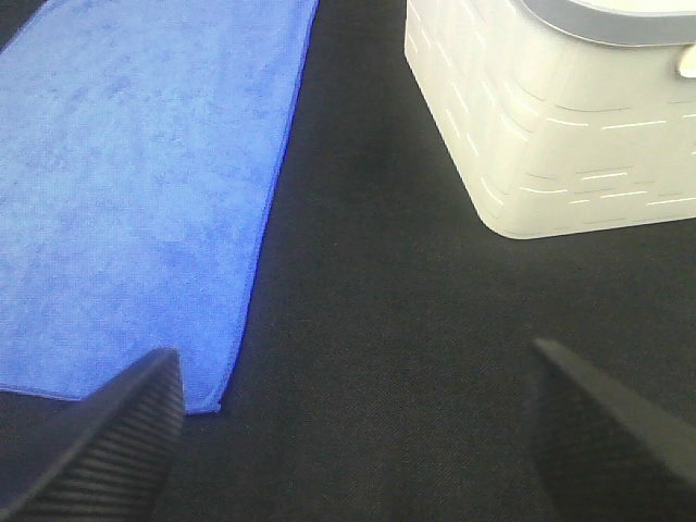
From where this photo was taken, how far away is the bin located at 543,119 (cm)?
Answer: Approximately 34 cm.
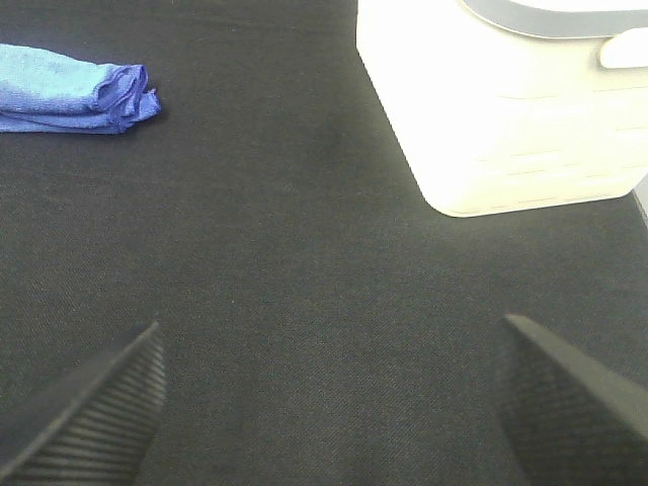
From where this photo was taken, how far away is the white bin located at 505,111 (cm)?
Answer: Approximately 34 cm.
